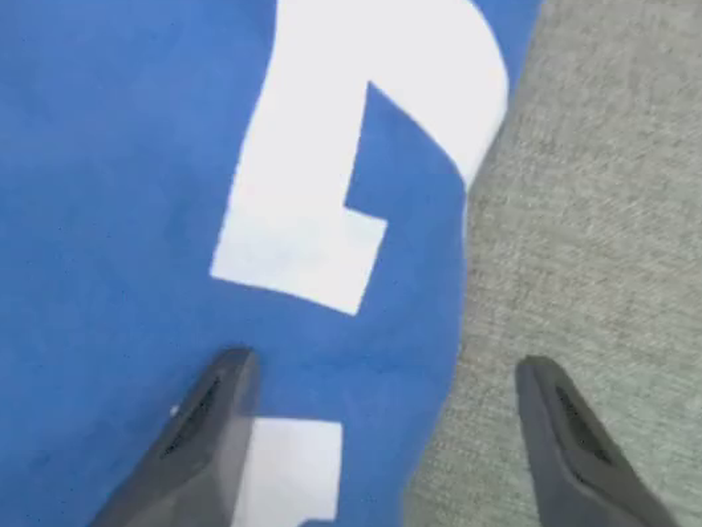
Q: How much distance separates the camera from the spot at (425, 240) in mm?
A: 107
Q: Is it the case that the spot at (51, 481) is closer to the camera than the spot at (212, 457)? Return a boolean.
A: false
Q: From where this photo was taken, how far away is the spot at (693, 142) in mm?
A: 114
